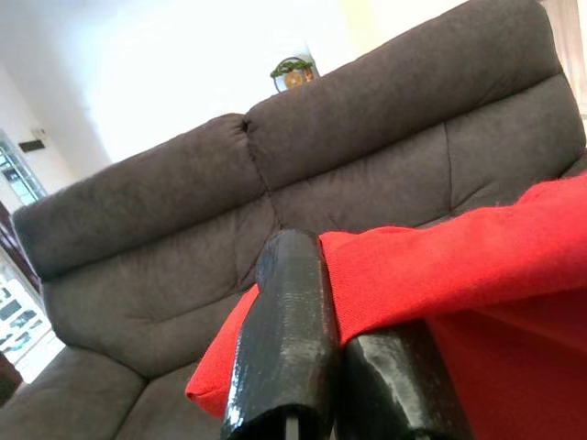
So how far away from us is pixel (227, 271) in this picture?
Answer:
Estimated at 0.877m.
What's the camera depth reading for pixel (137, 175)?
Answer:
It's about 0.865m away.
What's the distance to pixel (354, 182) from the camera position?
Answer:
0.836m, roughly.
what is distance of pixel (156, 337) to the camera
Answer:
Approximately 0.887m.
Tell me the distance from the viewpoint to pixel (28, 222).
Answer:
0.912m or so.
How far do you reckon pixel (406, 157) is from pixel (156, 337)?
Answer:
0.716m or so.
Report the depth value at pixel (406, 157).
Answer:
About 0.820m from the camera.
